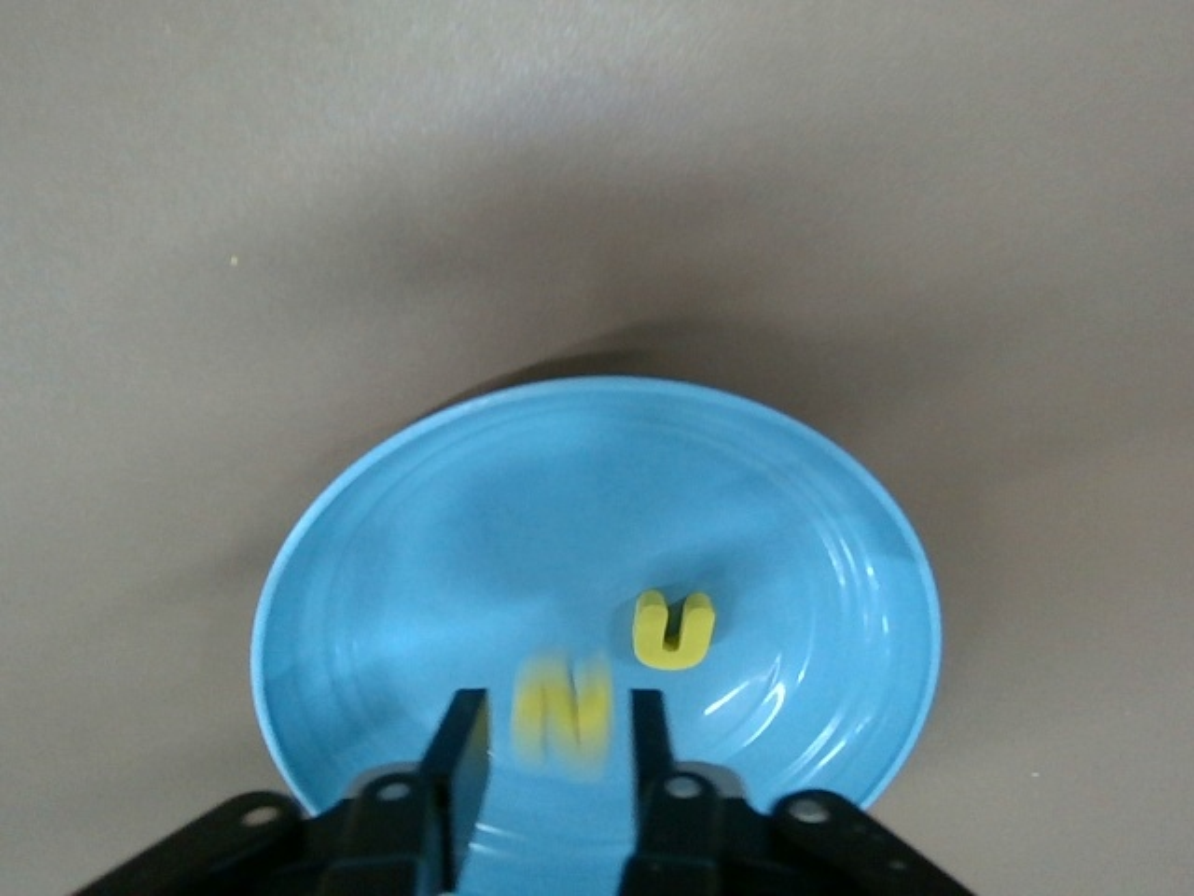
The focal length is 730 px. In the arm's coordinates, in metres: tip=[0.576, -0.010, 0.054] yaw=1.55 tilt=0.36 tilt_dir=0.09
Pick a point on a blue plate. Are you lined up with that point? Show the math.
Blue plate: pixel (495, 540)
Where the gripper would land: (558, 588)
Error right in the picture ~ -0.017 m
Error up in the picture ~ 0.017 m
Picture right, in the arm's axes = (cos(yaw), sin(yaw)) = (cos(1.55), sin(1.55)) = (0.021, 1.000)
Picture up, in the arm's axes = (-sin(yaw), cos(yaw)) = (-1.000, 0.021)
Move = error right * picture right + error up * picture up = -0.017 * (0.021, 1.000) + 0.017 * (-1.000, 0.021) = (-0.017, -0.017) m
New position = tip + move = (0.576, -0.010) + (-0.017, -0.017) = (0.559, -0.027) m
Distance to move = sqrt((-0.017)**2 + (-0.017)**2) = 0.024 m
Lined up (within 0.02 m)? 0.024 >= 0.02, so no
